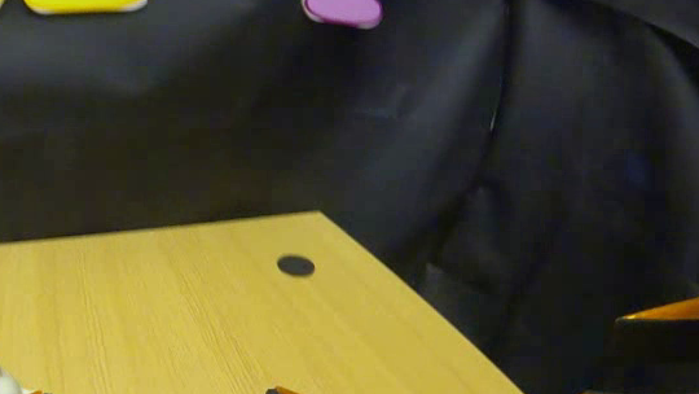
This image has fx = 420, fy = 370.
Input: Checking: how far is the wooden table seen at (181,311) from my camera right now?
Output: about 39.0 centimetres
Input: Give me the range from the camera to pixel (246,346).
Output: about 37.5 centimetres
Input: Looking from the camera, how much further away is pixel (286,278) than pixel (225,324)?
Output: about 11.0 centimetres
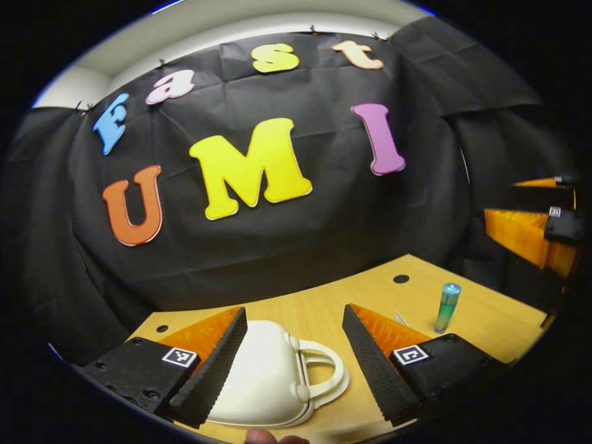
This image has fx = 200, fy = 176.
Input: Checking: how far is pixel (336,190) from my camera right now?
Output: about 55.5 centimetres
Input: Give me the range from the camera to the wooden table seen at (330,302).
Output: about 50.3 centimetres
